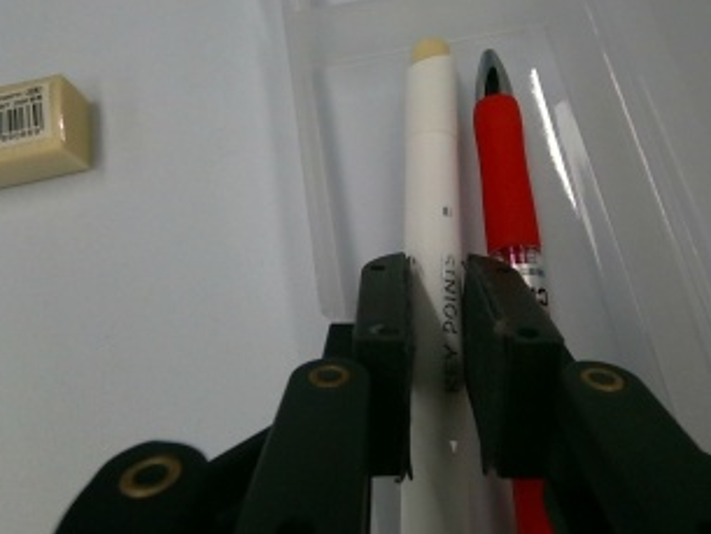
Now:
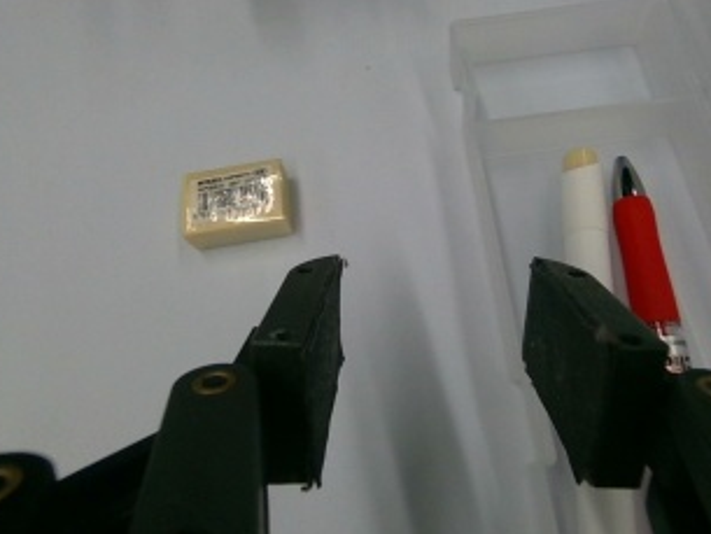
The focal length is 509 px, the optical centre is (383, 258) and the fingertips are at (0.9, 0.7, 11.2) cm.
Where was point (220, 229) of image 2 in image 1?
out of view
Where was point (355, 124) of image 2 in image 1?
[171, 31]
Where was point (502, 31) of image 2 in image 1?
out of view
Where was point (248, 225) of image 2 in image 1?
[20, 158]
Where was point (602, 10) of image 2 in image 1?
out of view
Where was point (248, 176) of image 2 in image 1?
[19, 97]
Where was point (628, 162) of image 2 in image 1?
[495, 55]
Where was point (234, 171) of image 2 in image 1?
[2, 93]
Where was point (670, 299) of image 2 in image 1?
[530, 219]
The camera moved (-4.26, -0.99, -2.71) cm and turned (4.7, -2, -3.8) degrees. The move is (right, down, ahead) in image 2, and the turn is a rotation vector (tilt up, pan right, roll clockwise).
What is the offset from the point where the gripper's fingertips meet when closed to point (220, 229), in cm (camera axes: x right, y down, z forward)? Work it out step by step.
Same point in image 1: out of view, so can't triangulate
Depth ~ 15.7 cm
Right of the camera = (x - centre x) * depth / focal length = (220 - 383) * 15.7 / 509 = -5.0 cm
Down from the camera = (y - centre y) * depth / focal length = (229 - 258) * 15.7 / 509 = -0.9 cm
From the fingertips = (right, down, depth) - fingertips = (-5.0, -0.9, 15.7) - (0.9, 0.7, 11.2) = (-5.9, -1.6, 4.5) cm
If I closed now, would that point be between the fingertips? no
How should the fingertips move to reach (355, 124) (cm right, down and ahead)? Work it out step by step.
Same point in image 1: (171, 31)
Lens distortion: small
With the camera's turn undone = (171, 31) rotated by (-4.7, 2, 3.8) degrees = (211, 70)
Shift in x = 211 - 355 = -144 px
Pixels from centre = 211 - 383 = -172 px
Depth = (focal length * move right - pixels from centre * move ahead) / shift = (509 * (-4.26) - (-172) * (-2.71)) / (-144) = (-2168.34 - 466.12) / (-144) = -2634.46 / (-144) = 18.3 cm
Right of the camera = (x - centre x) * depth / focal length = (355 - 383) * 18.3 / 509 = -1.0 cm
Down from the camera = (y - centre y) * depth / focal length = (124 - 258) * 18.3 / 509 = -4.8 cm
From the fingertips = (right, down, depth) - fingertips = (-1.0, -4.8, 18.3) - (0.9, 0.7, 11.2) = (-1.9, -5.5, 7.1) cm
If I closed now, would that point be between the fingertips? no
